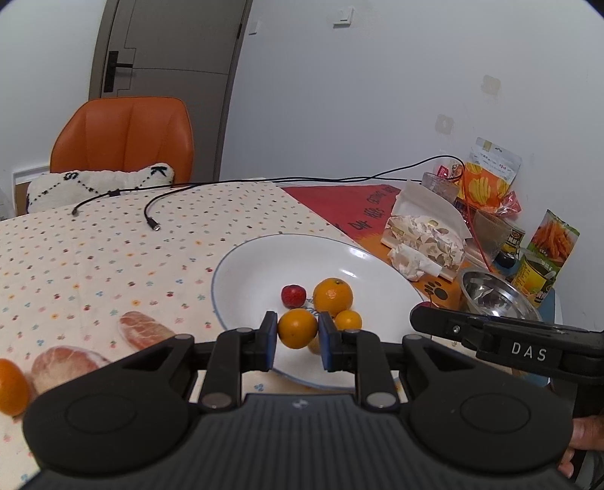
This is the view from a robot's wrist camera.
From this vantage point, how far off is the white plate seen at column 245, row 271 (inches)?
10.7 in
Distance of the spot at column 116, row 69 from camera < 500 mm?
no
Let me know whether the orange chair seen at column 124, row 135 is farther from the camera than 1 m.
no
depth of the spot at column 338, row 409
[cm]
5.7 cm
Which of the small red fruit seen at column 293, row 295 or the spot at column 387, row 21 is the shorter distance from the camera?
the small red fruit seen at column 293, row 295
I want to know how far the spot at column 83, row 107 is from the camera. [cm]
58.2 cm
